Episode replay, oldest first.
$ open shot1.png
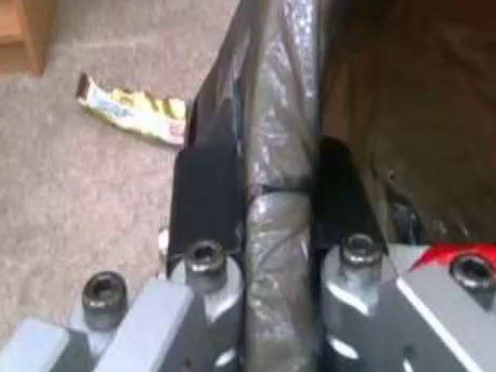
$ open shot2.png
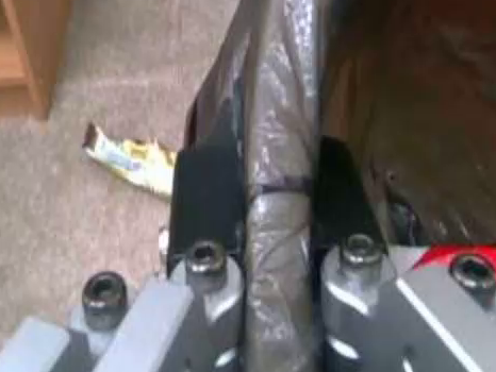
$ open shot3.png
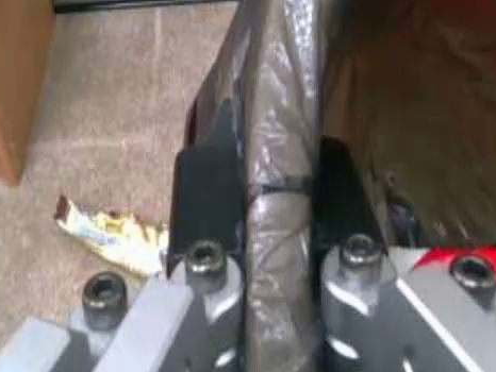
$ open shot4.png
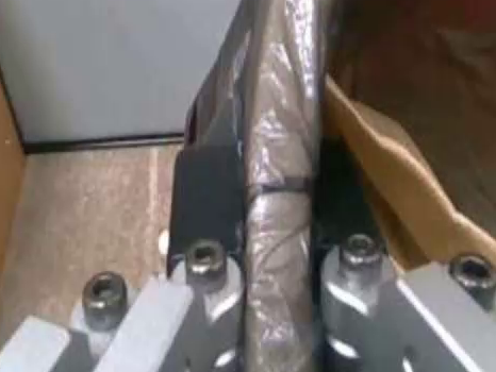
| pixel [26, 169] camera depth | 77.2cm |
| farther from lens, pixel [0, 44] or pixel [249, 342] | pixel [0, 44] |
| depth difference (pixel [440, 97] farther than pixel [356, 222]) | 12.0cm |
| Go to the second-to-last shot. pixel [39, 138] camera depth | 83.0cm |
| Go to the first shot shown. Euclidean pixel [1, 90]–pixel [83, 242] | 31.7cm |
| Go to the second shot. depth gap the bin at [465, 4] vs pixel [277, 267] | 10.5cm |
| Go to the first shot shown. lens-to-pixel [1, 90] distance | 87.1cm |
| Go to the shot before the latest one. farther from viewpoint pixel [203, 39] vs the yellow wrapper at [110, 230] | pixel [203, 39] |
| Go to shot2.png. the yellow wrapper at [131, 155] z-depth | 74.9cm |
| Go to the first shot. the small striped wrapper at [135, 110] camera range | 82.1cm |
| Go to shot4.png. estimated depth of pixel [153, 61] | 70.4cm |
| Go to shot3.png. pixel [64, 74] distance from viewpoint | 90.1cm |
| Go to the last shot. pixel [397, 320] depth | 9.4cm |
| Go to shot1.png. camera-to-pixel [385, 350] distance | 9.5cm |
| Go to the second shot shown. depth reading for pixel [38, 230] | 72.8cm |
